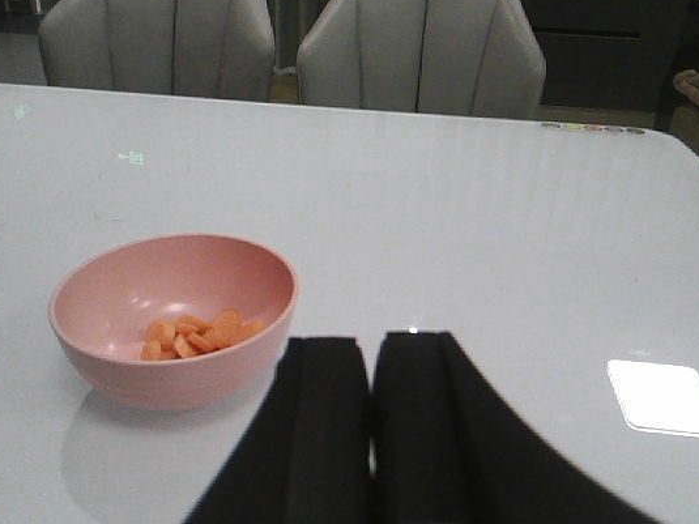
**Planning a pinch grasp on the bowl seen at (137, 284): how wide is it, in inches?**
4.8 in

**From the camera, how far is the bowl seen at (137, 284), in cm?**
40.9 cm

